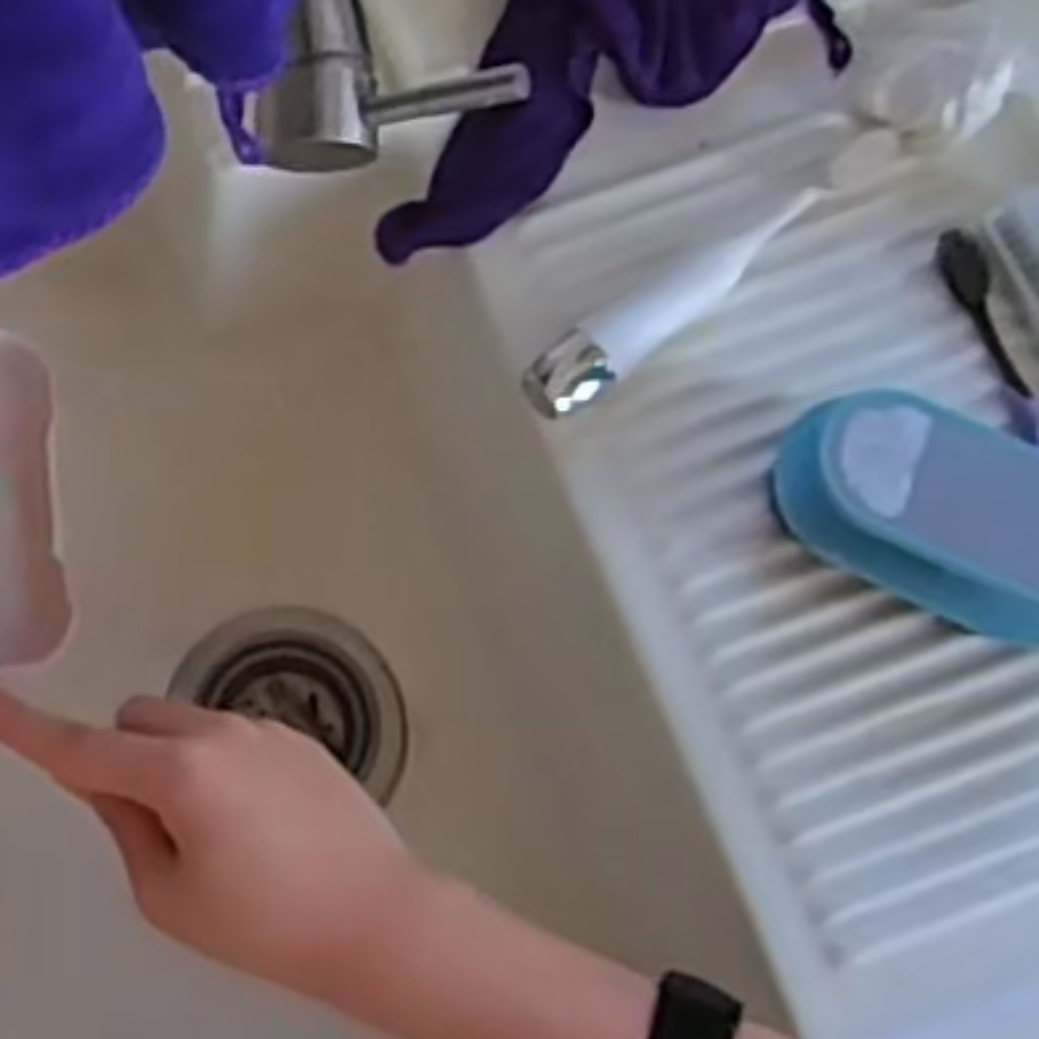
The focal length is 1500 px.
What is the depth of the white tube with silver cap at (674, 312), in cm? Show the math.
Edge pixels: (533, 406), (819, 185)
True size ≈ 13.2 cm
Size in the image = sqrt((819 - 533)^2 + (406 - 185)^2) = 361 px
Distance from the camera = focal length * true size / size in the image = 1500 * 13.2 / 361 = 54.8 cm
